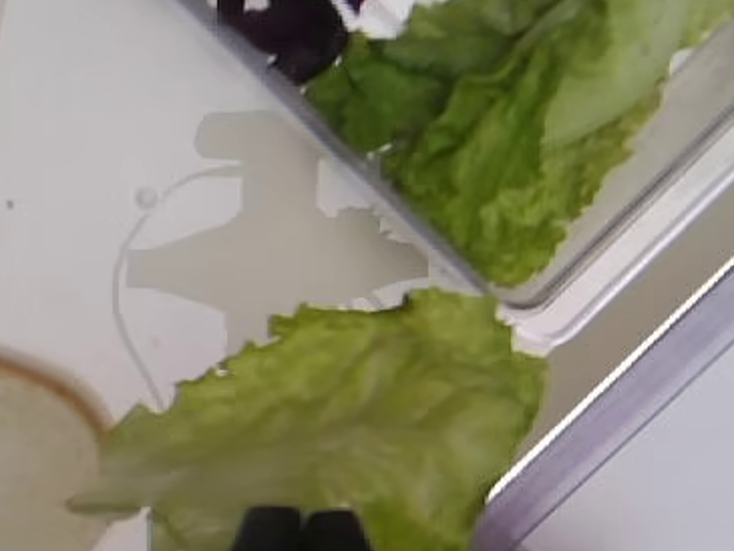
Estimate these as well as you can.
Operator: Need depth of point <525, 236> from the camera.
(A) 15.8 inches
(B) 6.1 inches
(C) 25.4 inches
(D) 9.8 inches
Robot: (D)
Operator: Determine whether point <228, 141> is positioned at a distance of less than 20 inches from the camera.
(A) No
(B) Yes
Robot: (B)
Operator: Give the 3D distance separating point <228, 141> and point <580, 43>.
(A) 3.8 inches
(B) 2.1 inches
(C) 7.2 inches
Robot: (A)
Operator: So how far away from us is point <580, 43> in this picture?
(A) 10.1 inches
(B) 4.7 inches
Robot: (A)
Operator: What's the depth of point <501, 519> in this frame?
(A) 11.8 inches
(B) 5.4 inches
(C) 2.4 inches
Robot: (A)
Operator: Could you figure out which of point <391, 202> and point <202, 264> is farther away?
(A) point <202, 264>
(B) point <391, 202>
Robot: (A)
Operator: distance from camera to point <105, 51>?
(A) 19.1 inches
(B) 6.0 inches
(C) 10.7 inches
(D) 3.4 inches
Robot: (C)
